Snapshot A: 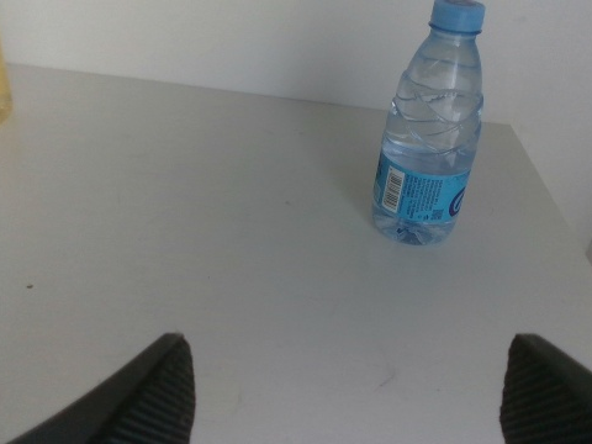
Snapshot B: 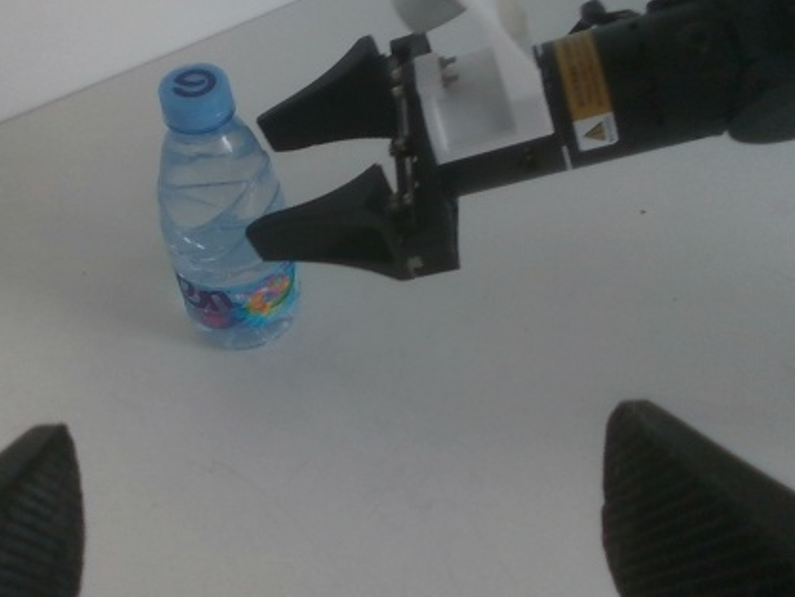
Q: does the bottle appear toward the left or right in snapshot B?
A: left
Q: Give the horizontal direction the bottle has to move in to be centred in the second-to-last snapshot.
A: left
